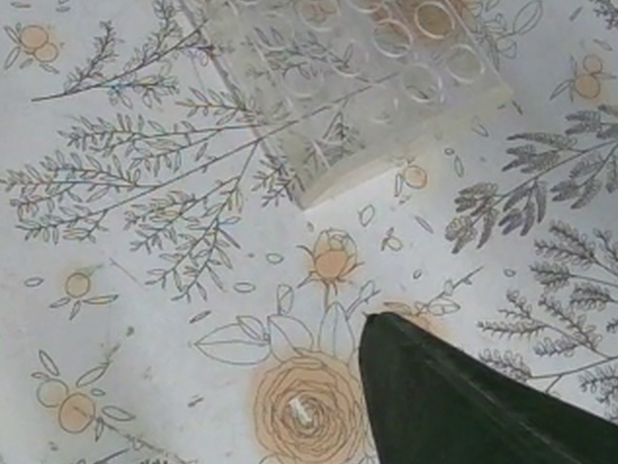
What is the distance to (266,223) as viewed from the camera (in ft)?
0.987

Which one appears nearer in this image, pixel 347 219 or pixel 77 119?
pixel 77 119

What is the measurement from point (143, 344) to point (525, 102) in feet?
0.596

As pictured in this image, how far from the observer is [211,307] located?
285mm

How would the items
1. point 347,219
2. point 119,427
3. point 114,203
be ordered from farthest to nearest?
point 347,219 → point 114,203 → point 119,427

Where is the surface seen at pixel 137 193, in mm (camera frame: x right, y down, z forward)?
(-60, -13, 288)

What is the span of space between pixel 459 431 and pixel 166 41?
0.231 meters

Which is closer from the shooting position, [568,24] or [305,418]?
[305,418]

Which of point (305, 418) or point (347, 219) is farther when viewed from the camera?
point (347, 219)

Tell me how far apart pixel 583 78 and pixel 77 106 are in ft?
0.674

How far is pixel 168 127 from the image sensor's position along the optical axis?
0.981 ft

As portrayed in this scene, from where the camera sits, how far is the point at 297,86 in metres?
0.319

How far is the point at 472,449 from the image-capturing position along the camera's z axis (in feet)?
0.354

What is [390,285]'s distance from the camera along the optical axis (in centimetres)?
30.9

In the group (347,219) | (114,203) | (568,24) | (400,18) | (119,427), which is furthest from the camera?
(568,24)

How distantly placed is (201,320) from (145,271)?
0.083 feet

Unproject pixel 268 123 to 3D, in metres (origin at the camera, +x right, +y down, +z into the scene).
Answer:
(-0.016, -0.040, 0.311)

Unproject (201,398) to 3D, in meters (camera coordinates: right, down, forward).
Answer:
(-0.036, 0.055, 0.275)

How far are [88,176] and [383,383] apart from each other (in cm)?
17.2

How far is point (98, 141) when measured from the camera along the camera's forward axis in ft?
0.947

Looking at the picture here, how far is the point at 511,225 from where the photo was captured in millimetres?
333

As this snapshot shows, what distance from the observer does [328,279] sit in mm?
302

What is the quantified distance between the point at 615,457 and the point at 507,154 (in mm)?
260
